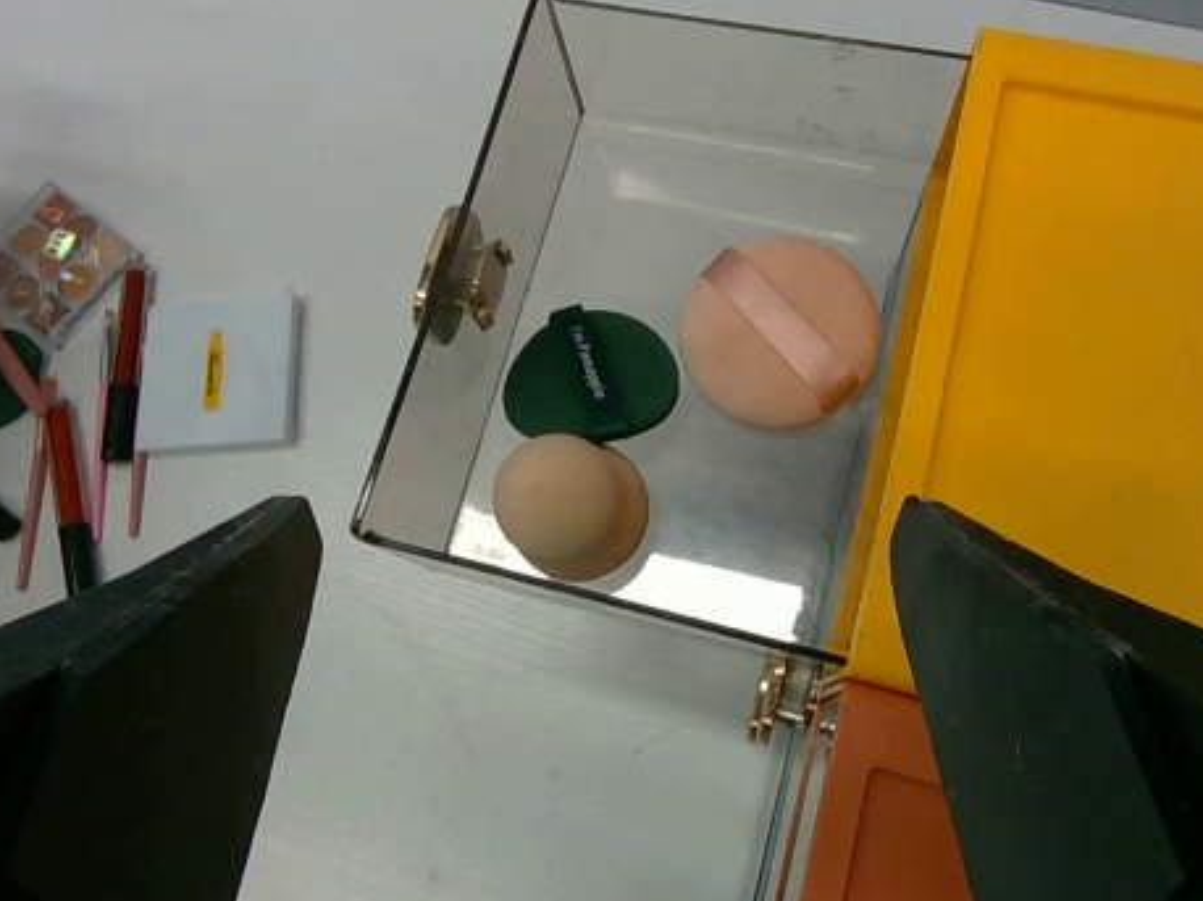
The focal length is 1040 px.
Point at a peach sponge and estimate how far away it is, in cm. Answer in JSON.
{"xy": [573, 505], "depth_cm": 26.4}
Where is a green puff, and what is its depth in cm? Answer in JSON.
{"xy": [589, 379], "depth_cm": 30.2}
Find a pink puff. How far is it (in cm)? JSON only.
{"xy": [781, 329], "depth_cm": 29.6}
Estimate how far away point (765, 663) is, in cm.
43.7
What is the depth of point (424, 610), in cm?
46.1
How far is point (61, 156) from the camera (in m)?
0.561
